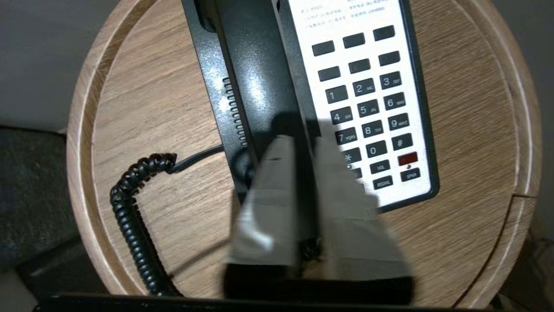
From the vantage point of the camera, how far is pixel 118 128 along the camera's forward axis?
0.243 meters

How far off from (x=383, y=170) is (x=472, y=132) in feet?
0.375

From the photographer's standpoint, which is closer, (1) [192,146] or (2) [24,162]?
(1) [192,146]

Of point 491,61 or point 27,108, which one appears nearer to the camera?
point 491,61

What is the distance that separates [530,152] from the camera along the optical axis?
9.88 inches

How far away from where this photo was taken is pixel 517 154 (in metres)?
0.256

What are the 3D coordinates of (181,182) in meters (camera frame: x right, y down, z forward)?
(-0.084, 0.019, 0.245)

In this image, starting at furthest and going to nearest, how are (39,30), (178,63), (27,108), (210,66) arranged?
(27,108)
(39,30)
(178,63)
(210,66)

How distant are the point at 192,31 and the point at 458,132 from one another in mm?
243

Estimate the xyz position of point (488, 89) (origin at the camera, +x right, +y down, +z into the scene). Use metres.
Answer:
(0.192, -0.065, 0.254)

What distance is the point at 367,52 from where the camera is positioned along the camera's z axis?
0.198 metres

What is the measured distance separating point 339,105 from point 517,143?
18.5 cm

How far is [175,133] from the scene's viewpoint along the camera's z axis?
0.245 meters

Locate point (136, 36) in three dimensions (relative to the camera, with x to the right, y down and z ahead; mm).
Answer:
(-123, -108, 242)

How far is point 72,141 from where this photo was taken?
23.0 centimetres

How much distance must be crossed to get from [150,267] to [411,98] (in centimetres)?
24.2

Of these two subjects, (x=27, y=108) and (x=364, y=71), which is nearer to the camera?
(x=364, y=71)

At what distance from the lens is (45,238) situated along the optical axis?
1.691ft

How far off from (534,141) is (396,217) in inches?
5.51

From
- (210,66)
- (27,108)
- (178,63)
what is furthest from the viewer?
(27,108)

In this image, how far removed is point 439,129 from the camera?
257mm

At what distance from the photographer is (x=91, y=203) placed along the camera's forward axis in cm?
23.6

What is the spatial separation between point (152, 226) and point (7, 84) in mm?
423
